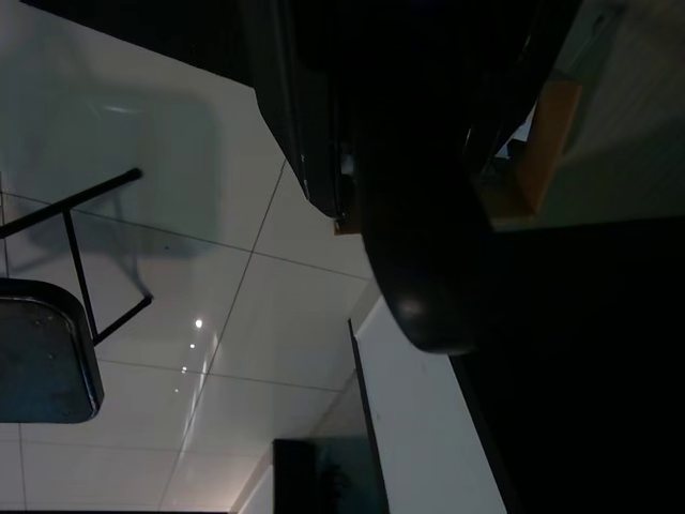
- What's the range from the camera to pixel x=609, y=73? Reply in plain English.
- Maybe 913 millimeters.
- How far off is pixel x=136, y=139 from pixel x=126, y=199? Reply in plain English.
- roughly 143 millimeters
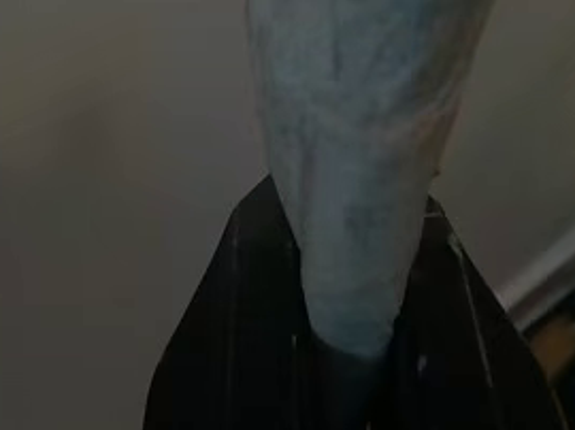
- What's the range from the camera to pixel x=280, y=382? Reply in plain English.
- Maybe 70 millimeters.
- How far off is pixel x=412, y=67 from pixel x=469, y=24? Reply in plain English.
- roughly 5 millimeters
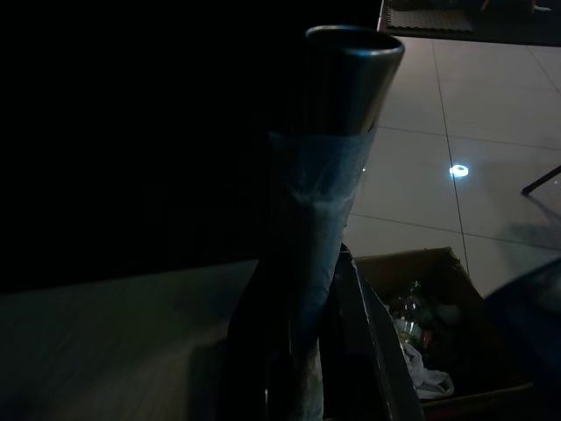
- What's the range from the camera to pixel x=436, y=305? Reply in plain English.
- Maybe 763 millimeters.
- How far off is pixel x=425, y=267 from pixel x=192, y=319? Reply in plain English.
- roughly 548 millimeters
